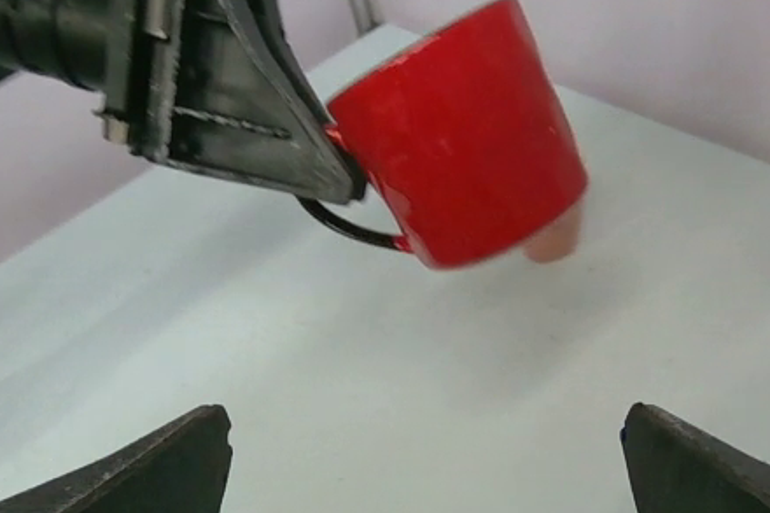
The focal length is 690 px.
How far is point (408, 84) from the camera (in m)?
0.247
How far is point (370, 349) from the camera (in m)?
0.570
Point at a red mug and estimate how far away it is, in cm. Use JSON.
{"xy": [455, 128], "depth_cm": 25.3}
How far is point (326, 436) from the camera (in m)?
0.524
